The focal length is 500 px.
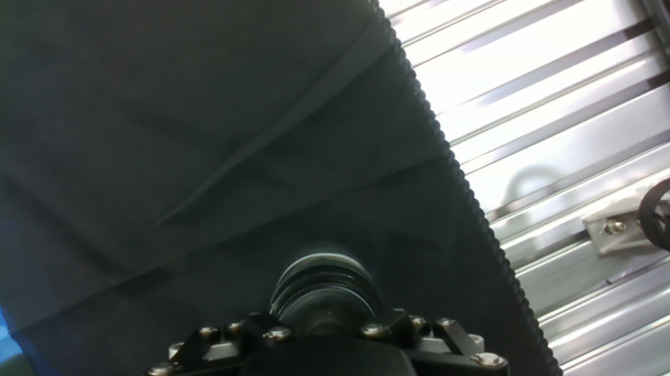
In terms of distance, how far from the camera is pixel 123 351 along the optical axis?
1.171 feet

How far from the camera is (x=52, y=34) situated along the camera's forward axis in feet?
1.145

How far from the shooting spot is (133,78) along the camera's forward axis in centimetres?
35.1

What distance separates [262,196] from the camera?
35.6 cm

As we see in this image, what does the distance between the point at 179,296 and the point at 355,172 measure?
6.05 inches

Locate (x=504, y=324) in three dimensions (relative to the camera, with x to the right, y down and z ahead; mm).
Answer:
(122, 99, 361)

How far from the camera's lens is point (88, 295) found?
0.355 meters

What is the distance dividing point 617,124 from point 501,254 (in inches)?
5.02

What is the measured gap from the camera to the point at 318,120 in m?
0.355

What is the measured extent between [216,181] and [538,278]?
243 millimetres

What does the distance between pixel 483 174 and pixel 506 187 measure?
0.064 ft

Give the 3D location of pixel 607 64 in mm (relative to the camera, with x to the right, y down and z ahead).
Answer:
(198, -90, 361)

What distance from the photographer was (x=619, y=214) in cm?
35.4

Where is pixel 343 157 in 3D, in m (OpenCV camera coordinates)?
(0.006, -0.022, 0.356)

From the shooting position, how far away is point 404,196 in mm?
358

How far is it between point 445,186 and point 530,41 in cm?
12.2

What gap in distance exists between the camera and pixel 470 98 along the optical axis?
1.179 ft

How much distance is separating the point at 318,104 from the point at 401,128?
2.42 inches
